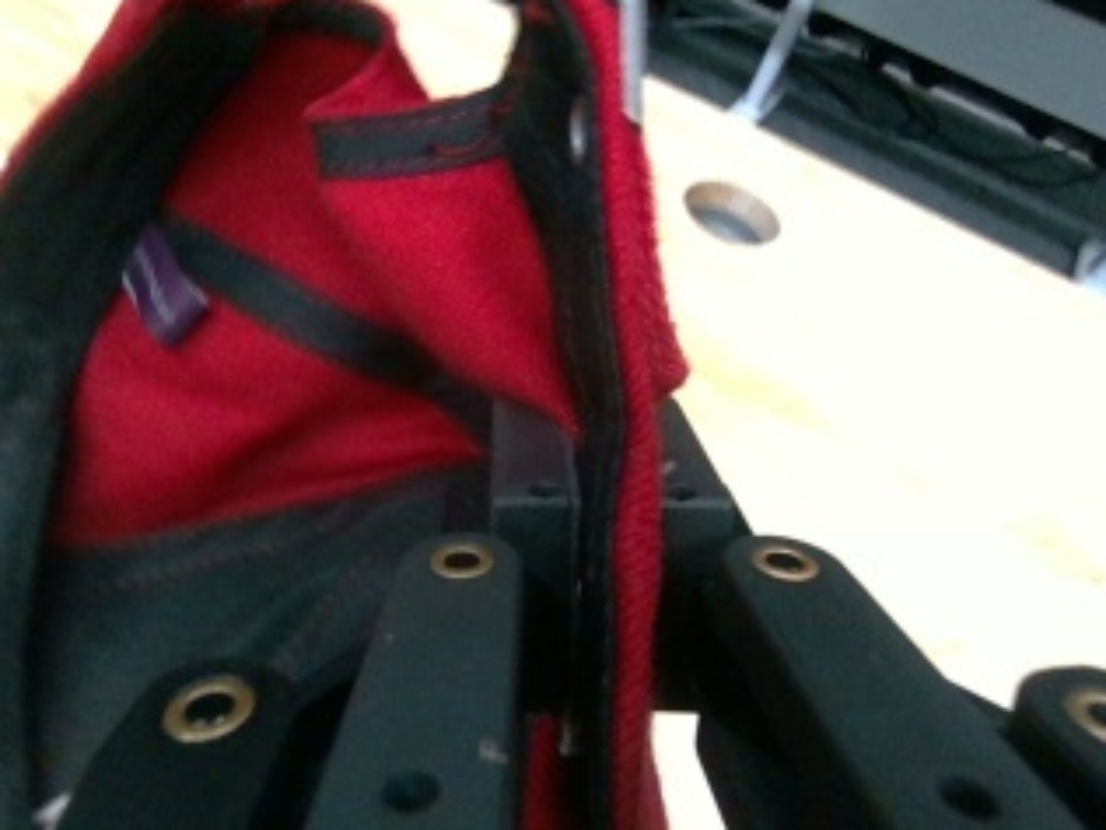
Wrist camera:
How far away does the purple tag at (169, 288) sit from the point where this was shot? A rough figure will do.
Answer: 17 centimeters.
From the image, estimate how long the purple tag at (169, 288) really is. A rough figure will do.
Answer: 2 centimeters.
